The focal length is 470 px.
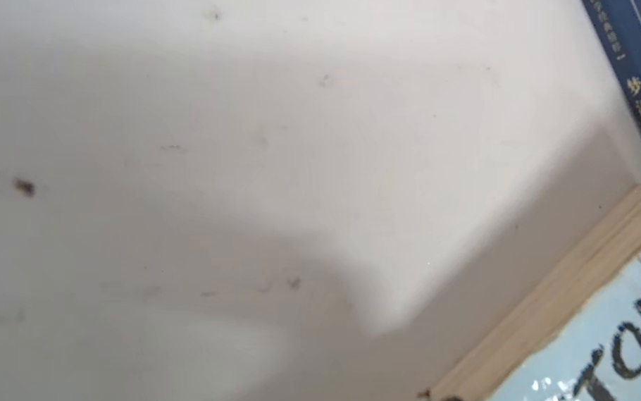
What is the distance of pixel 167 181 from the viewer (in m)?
0.107

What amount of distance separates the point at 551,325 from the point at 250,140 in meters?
0.078

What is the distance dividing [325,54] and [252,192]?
3.4 cm

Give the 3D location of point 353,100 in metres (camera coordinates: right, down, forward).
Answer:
(0.008, -0.023, 0.113)

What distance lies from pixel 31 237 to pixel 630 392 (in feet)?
0.419

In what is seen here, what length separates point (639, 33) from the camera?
122mm

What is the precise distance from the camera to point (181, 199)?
107 millimetres

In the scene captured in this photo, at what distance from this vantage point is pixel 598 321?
3.97 inches

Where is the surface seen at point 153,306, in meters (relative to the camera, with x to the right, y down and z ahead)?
(-0.031, 0.019, 0.107)

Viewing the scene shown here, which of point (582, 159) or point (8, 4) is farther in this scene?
point (582, 159)

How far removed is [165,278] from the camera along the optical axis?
10.8 centimetres

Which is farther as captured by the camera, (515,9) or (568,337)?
(515,9)

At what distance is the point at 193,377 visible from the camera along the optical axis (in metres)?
0.109

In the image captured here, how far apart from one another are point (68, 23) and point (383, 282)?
0.269 ft

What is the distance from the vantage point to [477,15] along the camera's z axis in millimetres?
119

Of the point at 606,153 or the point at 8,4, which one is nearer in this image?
the point at 8,4

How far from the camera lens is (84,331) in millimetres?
105

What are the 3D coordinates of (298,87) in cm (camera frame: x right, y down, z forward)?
(-0.4, -2.4, 11.1)

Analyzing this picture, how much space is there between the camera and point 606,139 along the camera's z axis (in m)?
0.126

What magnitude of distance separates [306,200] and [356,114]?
2.2 cm
